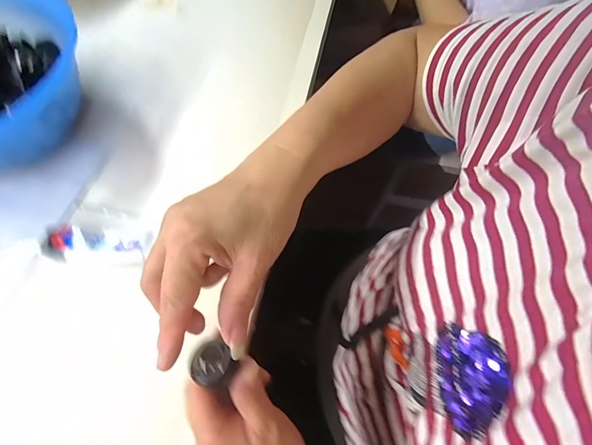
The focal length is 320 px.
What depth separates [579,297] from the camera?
0.563ft

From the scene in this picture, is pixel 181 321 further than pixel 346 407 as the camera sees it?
No

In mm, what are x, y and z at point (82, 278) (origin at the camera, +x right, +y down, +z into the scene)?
(-208, 55, 307)

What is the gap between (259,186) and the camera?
18.3 centimetres

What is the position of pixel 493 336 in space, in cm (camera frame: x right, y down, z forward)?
(13.1, 7.5, 21.0)

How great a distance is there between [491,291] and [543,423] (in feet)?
0.255

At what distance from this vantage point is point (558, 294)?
18.1cm

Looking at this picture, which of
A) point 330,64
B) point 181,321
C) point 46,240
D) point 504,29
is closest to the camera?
point 181,321

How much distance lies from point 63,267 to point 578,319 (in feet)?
1.326

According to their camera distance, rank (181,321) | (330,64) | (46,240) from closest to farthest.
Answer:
(181,321)
(46,240)
(330,64)

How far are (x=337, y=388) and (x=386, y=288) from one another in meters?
0.136

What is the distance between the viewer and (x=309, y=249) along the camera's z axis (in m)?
0.620

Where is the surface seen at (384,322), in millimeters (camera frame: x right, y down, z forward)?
(89, 101, 318)

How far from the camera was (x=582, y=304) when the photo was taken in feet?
0.555

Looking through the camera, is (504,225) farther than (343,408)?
No

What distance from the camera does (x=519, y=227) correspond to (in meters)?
0.210

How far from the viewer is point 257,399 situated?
206 mm

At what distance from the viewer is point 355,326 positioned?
1.147 feet

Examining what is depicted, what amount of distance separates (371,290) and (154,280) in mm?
246

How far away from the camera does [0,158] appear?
0.332 metres

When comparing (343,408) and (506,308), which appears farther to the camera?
(343,408)

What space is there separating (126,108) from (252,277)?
33.7cm

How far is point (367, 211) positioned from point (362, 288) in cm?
68.7
